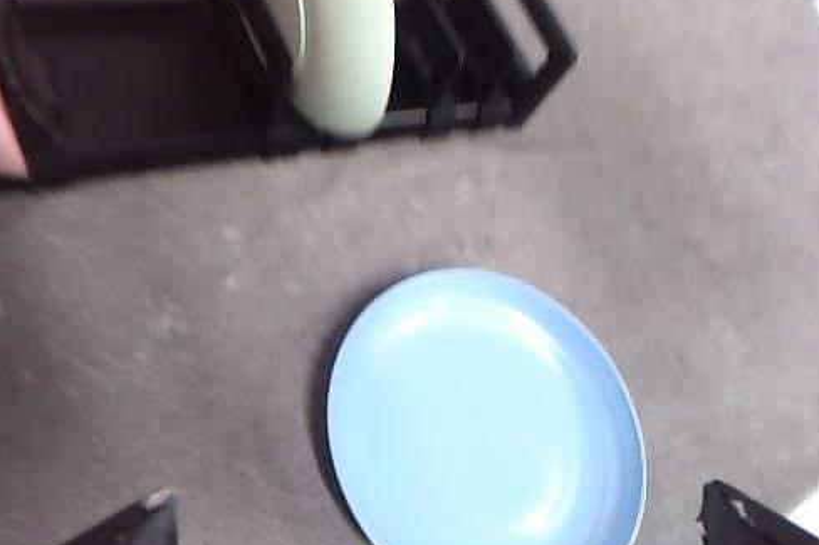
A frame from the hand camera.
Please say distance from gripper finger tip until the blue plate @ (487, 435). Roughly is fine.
33 cm
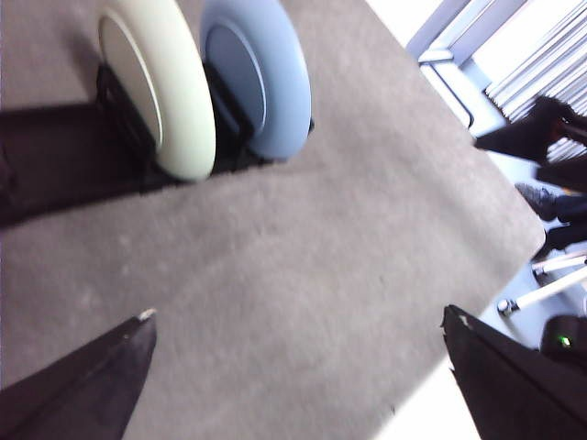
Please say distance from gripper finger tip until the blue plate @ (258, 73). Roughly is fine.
32 cm
